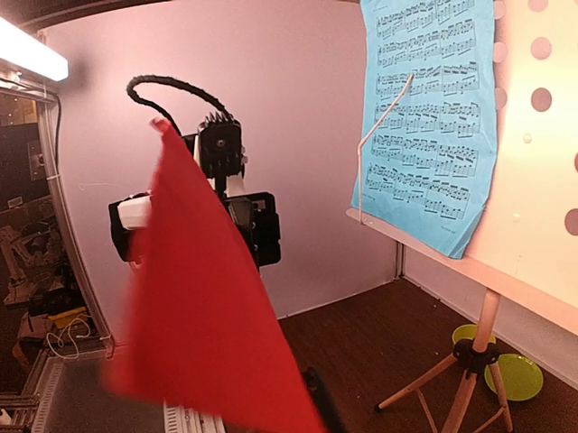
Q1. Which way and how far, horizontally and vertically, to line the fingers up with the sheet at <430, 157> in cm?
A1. Right 13.8 centimetres, up 2.4 centimetres

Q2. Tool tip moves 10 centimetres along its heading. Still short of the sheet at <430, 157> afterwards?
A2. Yep

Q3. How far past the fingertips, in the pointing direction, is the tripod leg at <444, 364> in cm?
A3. Approximately 17.7 centimetres

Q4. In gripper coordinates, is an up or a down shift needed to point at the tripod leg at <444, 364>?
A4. Down

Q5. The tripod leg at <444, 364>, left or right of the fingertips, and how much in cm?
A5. Right 20.5 centimetres

